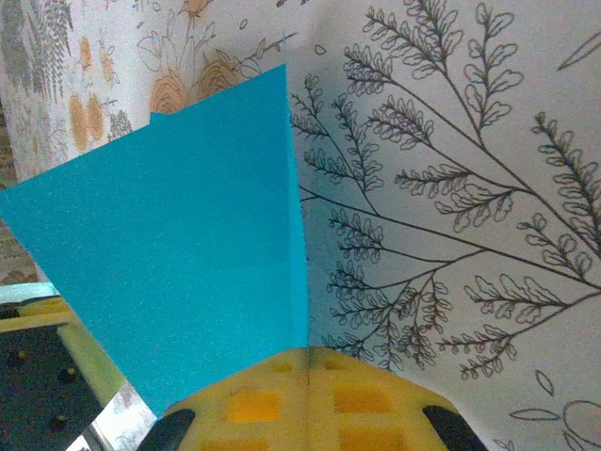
How far does the surface at (441, 435) lie from the point of view of this shot?
(A) 0.054 m
(B) 0.116 m
(C) 0.012 m
(D) 0.025 m
(A) 0.054 m
How far does the camera sit from the surface at (414, 197)?
(A) 0.036 m
(B) 0.056 m
(C) 0.086 m
(D) 0.134 m
(C) 0.086 m
Where along the depth axis is the surface at (479, 239), counting from the camera?
(A) 0.036 m
(B) 0.077 m
(B) 0.077 m
How far from the camera would you say the surface at (531, 291) is?
(A) 0.036 m
(B) 0.071 m
(B) 0.071 m
Would you say the surface at (10, 256) lies more than 0.3 m from where the camera is?
(A) No
(B) Yes
(B) Yes
